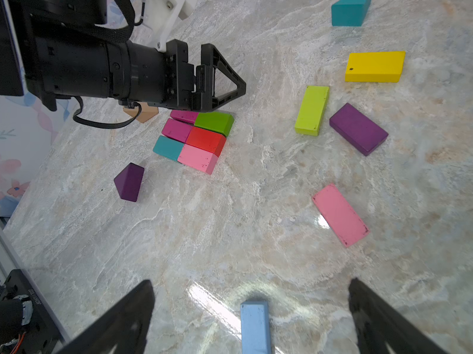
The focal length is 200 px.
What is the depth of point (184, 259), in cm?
27.7
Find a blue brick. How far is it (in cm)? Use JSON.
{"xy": [254, 326], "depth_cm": 21.1}
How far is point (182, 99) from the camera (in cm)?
22.3
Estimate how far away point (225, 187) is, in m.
0.287
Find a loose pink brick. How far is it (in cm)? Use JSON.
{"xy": [340, 215], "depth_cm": 21.2}
